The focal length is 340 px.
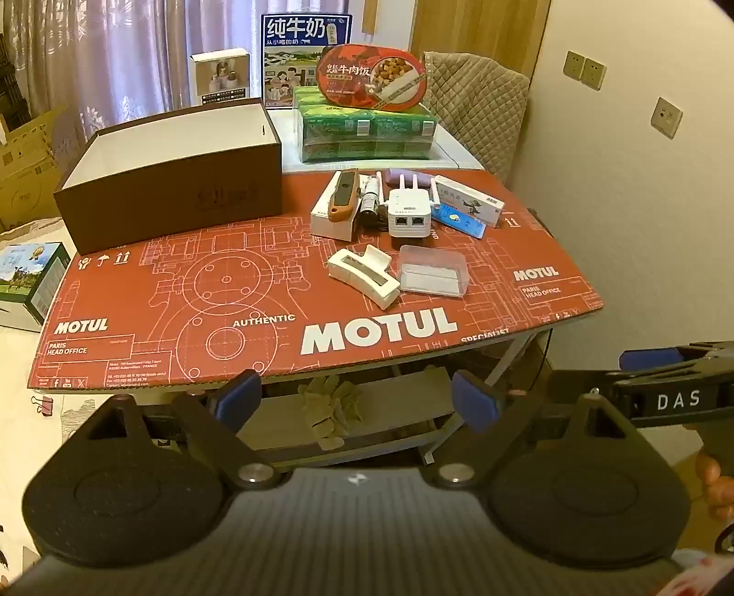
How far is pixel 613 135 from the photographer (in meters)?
0.72

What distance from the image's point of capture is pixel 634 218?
0.73 meters

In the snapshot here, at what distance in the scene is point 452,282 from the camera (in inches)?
15.88

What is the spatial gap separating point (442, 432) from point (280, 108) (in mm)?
956

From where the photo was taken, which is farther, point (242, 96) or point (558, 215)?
point (558, 215)

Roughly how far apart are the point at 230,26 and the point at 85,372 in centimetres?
170.3

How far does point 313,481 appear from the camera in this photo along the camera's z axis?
0.191 feet

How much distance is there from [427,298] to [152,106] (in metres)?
1.82

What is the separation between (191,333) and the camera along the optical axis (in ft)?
1.12

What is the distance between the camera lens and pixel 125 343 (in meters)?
0.32

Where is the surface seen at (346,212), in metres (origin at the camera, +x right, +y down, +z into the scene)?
(-0.015, -0.100, 0.430)

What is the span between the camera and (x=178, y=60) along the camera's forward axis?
1186 millimetres

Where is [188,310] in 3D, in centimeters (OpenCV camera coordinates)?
(-19.6, 2.2, 36.3)

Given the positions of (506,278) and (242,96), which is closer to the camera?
(506,278)

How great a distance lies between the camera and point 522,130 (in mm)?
1085

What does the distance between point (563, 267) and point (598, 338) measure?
68.0cm

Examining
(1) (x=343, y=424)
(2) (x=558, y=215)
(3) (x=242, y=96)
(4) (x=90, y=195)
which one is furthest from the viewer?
(2) (x=558, y=215)

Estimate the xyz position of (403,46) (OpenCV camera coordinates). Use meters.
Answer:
(0.144, -0.765, 0.868)

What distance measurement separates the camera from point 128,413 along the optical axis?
0.07 m

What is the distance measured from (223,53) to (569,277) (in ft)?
2.86

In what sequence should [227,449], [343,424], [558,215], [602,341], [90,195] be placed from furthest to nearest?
[558,215] → [602,341] → [343,424] → [90,195] → [227,449]

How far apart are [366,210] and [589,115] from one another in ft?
2.95

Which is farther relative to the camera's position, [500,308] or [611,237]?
[611,237]
